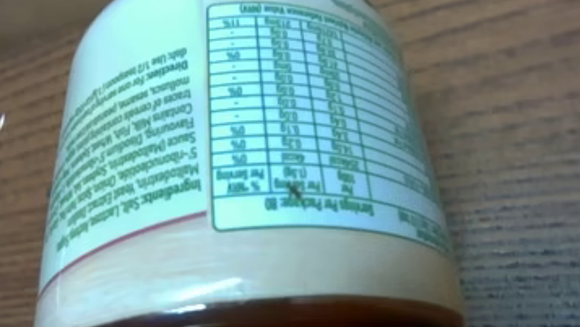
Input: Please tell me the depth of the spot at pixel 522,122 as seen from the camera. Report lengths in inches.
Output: Approximately 4.9 in
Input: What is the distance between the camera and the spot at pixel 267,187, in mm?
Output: Approximately 65 mm
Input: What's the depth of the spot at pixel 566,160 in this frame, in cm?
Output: Approximately 11.6 cm
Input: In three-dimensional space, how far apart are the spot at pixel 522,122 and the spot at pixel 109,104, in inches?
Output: Approximately 3.7 in
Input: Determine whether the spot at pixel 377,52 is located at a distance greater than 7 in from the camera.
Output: No
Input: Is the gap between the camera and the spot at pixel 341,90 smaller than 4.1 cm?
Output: No
